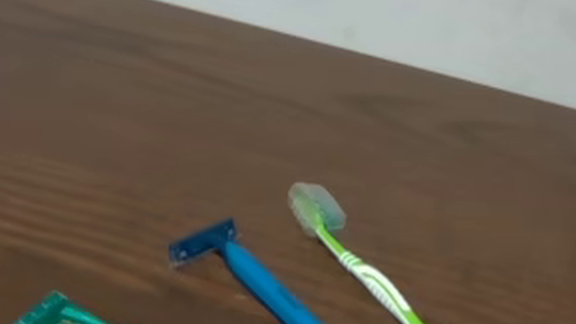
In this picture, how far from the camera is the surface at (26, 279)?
33.5 cm
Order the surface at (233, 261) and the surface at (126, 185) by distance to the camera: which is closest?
The surface at (233, 261)
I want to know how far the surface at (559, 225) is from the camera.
42.9 cm
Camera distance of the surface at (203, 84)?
52.5 cm
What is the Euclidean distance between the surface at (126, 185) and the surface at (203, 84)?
14.4 cm
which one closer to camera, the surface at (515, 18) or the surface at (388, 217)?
The surface at (388, 217)
